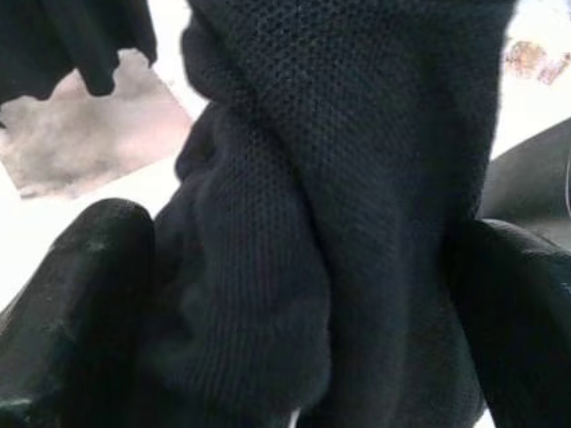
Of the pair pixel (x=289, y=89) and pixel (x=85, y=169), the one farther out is pixel (x=85, y=169).
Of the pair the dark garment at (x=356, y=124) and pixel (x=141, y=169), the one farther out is pixel (x=141, y=169).
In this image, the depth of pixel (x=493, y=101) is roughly 0.082 m.
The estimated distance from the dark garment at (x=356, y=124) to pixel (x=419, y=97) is 0.010 m.
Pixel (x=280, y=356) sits 0.074 m from the camera.
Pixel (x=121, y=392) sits 0.073 m from the camera.
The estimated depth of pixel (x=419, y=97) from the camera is 0.073 m.
